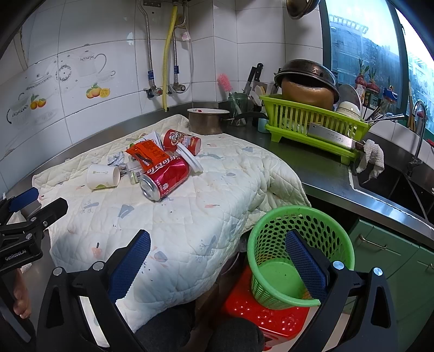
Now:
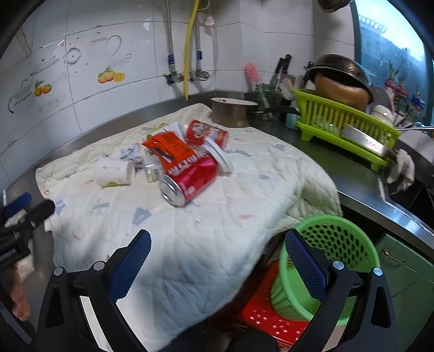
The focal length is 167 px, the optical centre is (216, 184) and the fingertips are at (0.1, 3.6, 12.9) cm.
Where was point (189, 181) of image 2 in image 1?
[163, 178]
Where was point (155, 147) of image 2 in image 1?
[136, 153]
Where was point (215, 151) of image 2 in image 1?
[185, 154]
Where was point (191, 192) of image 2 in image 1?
[165, 188]
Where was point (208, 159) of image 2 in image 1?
[179, 160]
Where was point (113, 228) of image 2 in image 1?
[102, 222]
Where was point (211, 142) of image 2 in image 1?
[182, 147]
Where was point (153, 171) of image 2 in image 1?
[135, 174]
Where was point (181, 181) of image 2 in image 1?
[157, 178]
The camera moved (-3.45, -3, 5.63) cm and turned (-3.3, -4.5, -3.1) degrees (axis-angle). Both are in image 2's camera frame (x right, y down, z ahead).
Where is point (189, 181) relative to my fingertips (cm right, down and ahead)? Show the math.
Match in image 1: (163, 178)
Lens distortion: small
Corrected for the turn = (163, 178) rotated by (3.3, 4.5, 3.1) degrees = (178, 166)
Shift in y = 166 − 181 = -15 px
Pixels from centre = 166 − 184 = -18 px
Depth = (focal length × move down − pixels from centre × move ahead) ÷ shift = (167 × (-3) − (-18) × 5.63) ÷ (-15) = (-501 − (-101.34)) ÷ (-15) = -399.66 ÷ (-15) = 26.6 cm
Right of the camera = (x − centre x) × depth ÷ focal length = (189 − 216) × 26.6 ÷ 167 = -4.3 cm
Down from the camera = (y − centre y) × depth ÷ focal length = (181 − 184) × 26.6 ÷ 167 = -0.5 cm
From the fingertips = (right, down, depth) − fingertips = (-4.3, -0.5, 26.6) − (0.1, 3.6, 12.9) = (-4.4, -4.1, 13.7) cm
Between the fingers? no
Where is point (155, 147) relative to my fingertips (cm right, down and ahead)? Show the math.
Match in image 1: (136, 153)
Lens distortion: small
Corrected for the turn = (136, 153) rotated by (3.3, 4.5, 3.1) degrees = (153, 140)
Shift in y = 140 − 147 = -7 px, too small to triangulate
Depth ≈ 31.9 cm
Right of the camera ≈ -12.3 cm
Down from the camera ≈ -7.5 cm
From the fingertips = (right, down, depth) − fingertips = (-12.3, -7.5, 31.9) − (0.1, 3.6, 12.9) = (-12.4, -11.1, 19.0) cm
Between the fingers? no
